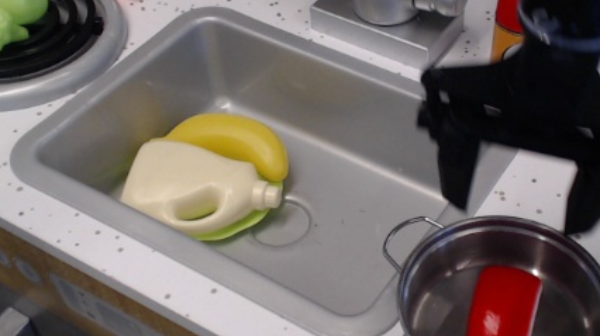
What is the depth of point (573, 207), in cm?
37.6
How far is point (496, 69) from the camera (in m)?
0.35
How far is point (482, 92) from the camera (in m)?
0.34
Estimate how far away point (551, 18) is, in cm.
30.3
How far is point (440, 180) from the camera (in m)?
0.37
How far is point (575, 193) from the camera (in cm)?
38.1
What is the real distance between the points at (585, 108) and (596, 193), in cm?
3.8
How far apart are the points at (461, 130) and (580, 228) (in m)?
0.07
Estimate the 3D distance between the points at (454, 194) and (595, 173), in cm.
6.4
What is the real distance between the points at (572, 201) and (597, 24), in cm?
10.9
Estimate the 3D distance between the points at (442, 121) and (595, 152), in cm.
6.3
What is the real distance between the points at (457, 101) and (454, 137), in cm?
1.5
